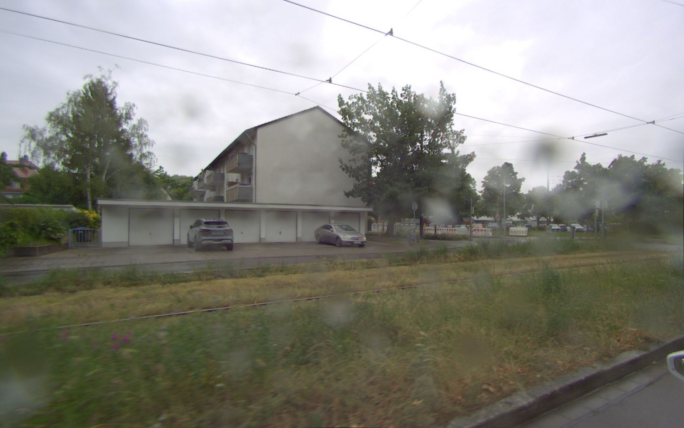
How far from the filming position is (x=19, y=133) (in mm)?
29467

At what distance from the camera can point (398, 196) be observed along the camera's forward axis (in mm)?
25323

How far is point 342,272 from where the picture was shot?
1021 cm

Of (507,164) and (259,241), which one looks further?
(507,164)

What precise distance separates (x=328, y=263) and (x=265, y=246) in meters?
8.87

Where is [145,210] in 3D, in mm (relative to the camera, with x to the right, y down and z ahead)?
(-11898, -335, 20942)

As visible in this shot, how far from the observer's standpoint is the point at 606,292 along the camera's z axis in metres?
6.12

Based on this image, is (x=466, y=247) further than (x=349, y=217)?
No

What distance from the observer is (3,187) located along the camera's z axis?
15.1m

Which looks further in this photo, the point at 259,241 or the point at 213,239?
the point at 259,241

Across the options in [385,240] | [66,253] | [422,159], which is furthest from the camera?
[422,159]

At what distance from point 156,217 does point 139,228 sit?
3.65ft

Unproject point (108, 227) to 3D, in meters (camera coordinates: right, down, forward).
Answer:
(-13.33, 0.56, 19.84)

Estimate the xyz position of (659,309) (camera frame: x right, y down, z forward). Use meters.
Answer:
(4.35, 1.23, 4.84)

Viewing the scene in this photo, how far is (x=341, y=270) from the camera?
10.5 m

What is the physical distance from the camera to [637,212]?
51.2 m

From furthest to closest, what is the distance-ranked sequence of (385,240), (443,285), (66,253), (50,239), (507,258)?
(385,240), (50,239), (66,253), (507,258), (443,285)

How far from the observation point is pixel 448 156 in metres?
28.5

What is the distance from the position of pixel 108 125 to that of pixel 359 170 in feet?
76.8

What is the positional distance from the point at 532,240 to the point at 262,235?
16548 millimetres

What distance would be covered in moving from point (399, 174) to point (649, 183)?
4349 cm

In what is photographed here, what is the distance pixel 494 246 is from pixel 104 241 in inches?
817

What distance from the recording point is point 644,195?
4317cm
